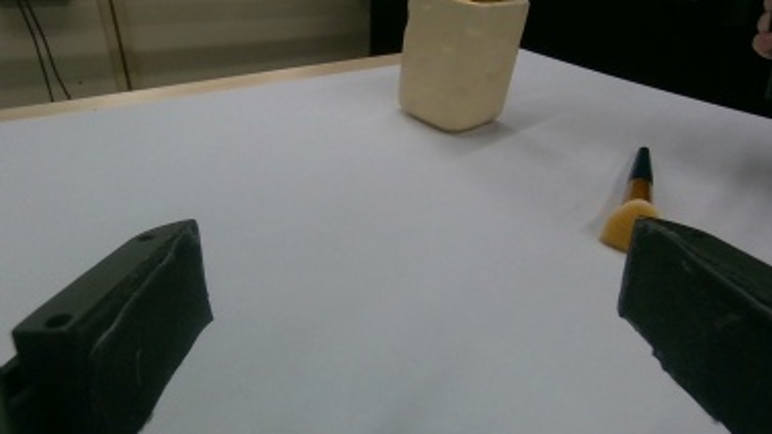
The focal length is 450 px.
For a person standing opposite the camera and facing it, which side of the cream square cup @ <463, 35> is the small brush @ <619, 224> on from their point of view, left or right?
Answer:
Left.
If the robot exchanged the positions of the cream square cup @ <463, 35> and the small brush @ <619, 224>, would the cream square cup @ <463, 35> appear on the right or left of the small brush @ <619, 224>?
Answer:
Right.
